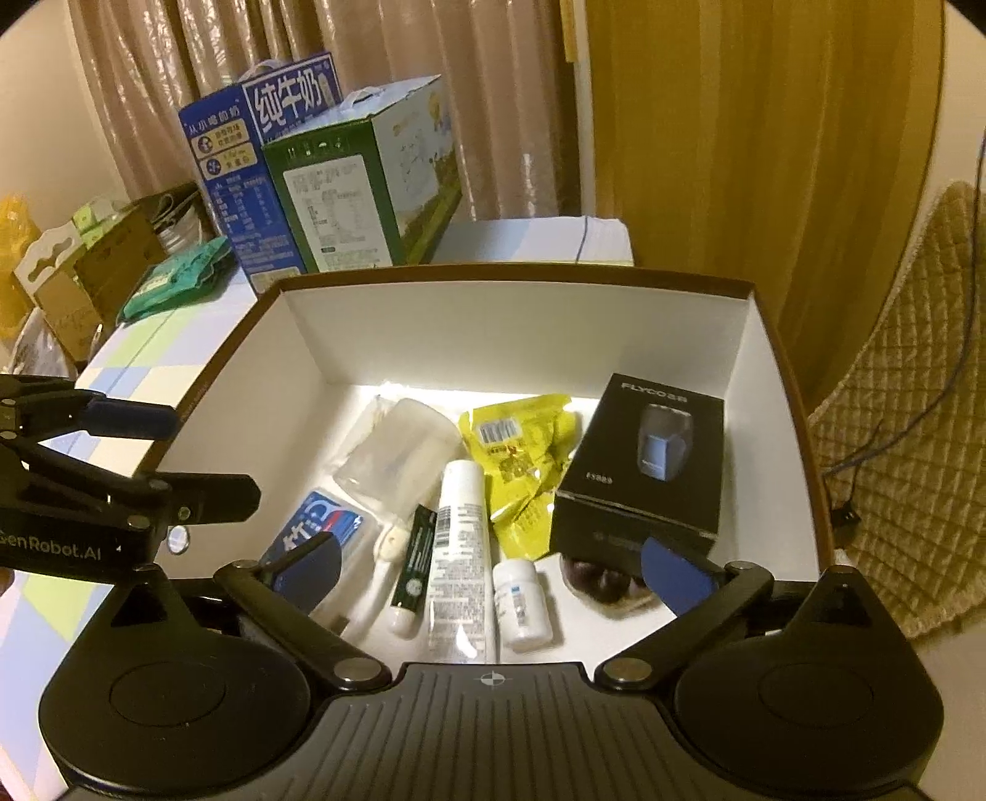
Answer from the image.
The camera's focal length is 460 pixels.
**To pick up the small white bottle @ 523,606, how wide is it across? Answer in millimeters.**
Maybe 28 millimeters.

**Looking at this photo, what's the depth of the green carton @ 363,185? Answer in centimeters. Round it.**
Looks like 39 centimeters.

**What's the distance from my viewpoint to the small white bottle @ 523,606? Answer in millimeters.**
235 millimeters from the camera.

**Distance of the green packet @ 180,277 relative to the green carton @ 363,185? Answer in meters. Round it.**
It comes to 0.38 meters.

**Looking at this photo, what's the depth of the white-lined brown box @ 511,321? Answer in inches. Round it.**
I'd say 12 inches.

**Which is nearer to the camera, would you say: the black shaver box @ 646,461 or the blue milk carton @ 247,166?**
Closer: the black shaver box

